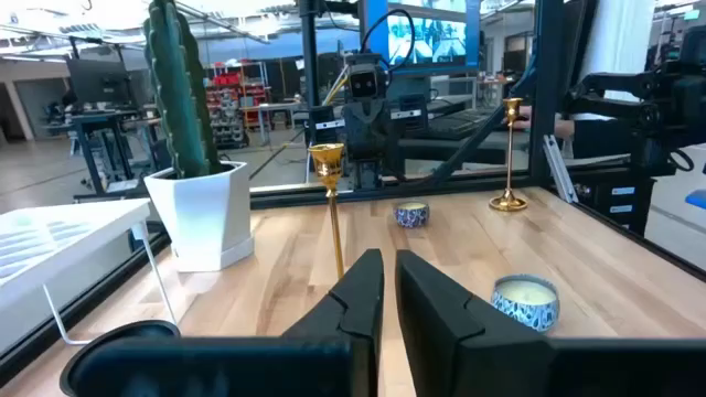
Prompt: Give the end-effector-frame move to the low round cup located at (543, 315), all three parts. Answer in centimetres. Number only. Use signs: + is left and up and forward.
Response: [-14.8, -13.9, 15.4]

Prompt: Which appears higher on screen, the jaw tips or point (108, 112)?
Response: point (108, 112)

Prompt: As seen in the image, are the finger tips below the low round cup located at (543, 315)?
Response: no

